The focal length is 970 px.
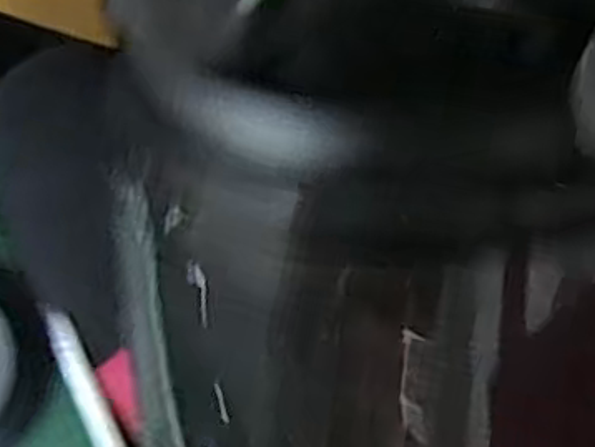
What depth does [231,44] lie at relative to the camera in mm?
179

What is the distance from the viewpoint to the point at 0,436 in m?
0.548

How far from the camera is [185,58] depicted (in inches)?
7.20

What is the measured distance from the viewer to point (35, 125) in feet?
2.021

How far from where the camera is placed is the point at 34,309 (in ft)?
1.835

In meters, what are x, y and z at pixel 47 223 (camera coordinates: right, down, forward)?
(-0.152, 0.000, 0.581)

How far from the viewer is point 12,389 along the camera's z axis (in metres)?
0.552

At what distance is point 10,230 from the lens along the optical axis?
56.6 centimetres

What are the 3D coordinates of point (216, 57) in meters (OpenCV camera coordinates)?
(-0.015, -0.031, 0.179)

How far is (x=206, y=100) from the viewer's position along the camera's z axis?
0.587 ft

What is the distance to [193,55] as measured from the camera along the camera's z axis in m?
0.182
